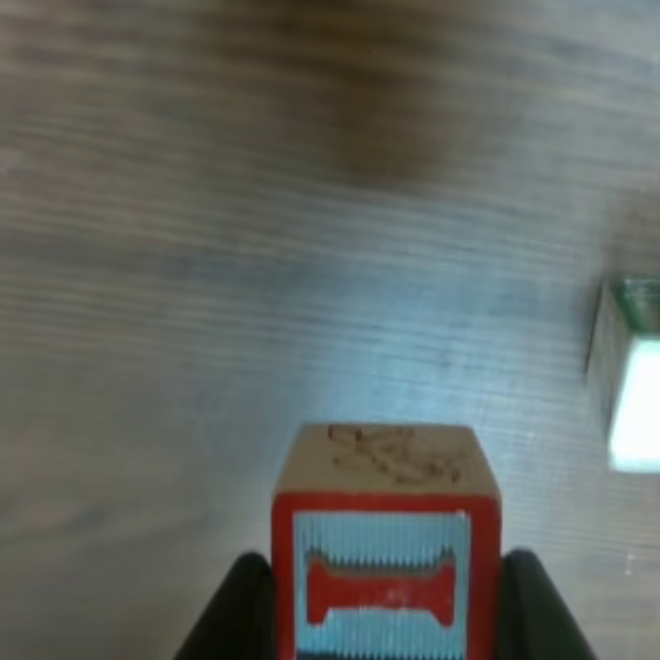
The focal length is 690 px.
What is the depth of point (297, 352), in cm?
17.6
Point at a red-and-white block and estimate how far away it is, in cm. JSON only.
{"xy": [387, 509], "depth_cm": 8.9}
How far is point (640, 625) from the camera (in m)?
0.227
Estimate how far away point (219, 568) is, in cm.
22.6
